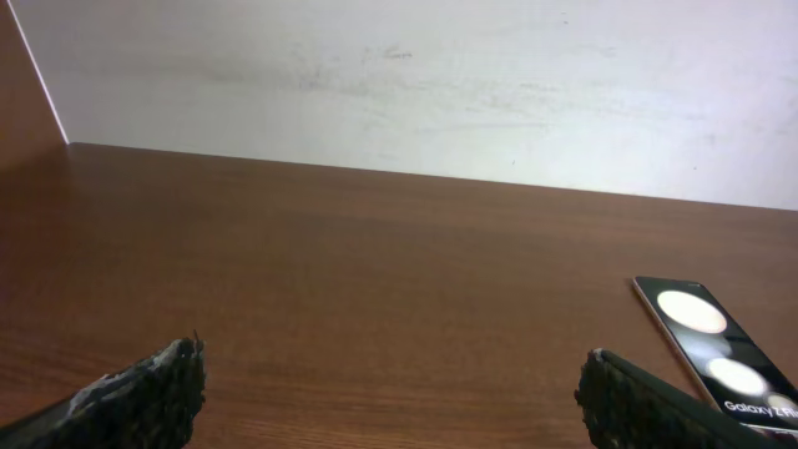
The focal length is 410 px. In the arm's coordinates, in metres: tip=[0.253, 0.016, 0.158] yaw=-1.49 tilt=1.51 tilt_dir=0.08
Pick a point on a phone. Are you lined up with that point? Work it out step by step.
Phone: at (752, 393)
Spot straight below the gripper: below the image
Offset right in the image ≈ 0.275 m
Offset up in the image ≈ 0.133 m
Image right, in the arm's axes = (cos(yaw), sin(yaw)) = (cos(-1.49), sin(-1.49)) = (0.081, -0.997)
Image up, in the arm's axes = (-sin(yaw), cos(yaw)) = (0.997, 0.081)
Move = offset right × image right + offset up × image up = 0.275 × (0.081, -0.997) + 0.133 × (0.997, 0.081) = (0.155, -0.263) m
New position = tip + move = (0.253, 0.016) + (0.155, -0.263) = (0.408, -0.247) m
Distance to move = √(0.155² + (-0.263)²) = 0.305 m
Lined up (within 0.02 m)? 0.305 ≥ 0.02, so no
